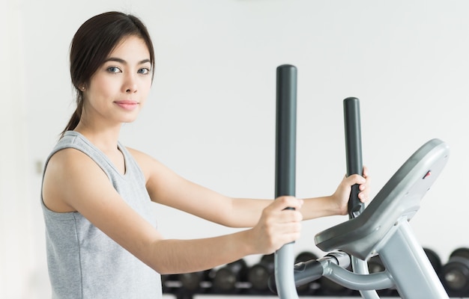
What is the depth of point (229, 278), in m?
3.707
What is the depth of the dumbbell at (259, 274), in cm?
367.6
